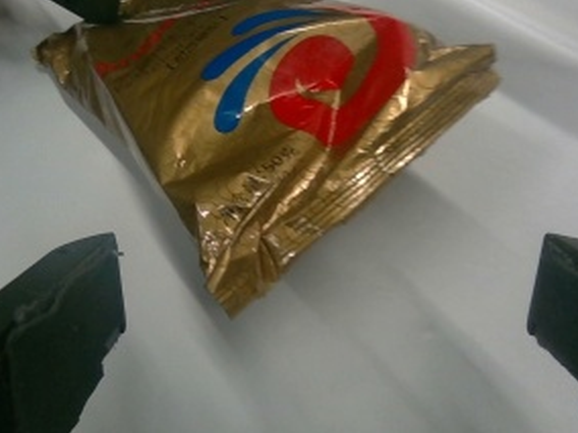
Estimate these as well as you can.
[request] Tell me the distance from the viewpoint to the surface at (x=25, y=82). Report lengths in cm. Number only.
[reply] 21.3
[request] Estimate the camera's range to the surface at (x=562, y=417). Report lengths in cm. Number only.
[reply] 11.4
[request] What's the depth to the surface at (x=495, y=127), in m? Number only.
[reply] 0.161
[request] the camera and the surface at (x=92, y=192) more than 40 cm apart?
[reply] no
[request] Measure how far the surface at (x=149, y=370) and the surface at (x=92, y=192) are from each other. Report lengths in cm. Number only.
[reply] 7.8
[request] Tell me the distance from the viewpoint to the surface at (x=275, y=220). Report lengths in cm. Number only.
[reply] 10.6
